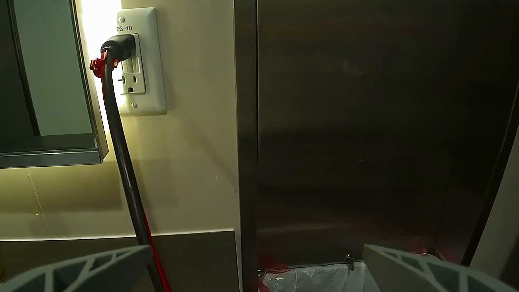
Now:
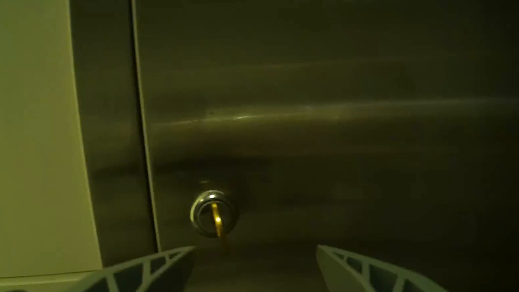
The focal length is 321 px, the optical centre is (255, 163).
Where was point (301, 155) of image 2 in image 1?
out of view
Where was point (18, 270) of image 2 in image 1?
out of view
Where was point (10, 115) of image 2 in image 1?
out of view
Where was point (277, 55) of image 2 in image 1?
out of view
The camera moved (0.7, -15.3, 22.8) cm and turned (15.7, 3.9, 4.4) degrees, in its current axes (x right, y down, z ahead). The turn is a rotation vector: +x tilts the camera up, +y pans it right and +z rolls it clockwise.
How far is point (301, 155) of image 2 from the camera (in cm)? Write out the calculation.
In image 1: out of view, so can't triangulate
Estimated depth ≈ 14.7 cm
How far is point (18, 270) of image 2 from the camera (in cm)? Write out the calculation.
In image 1: out of view, so can't triangulate
Estimated depth ≈ 13.4 cm
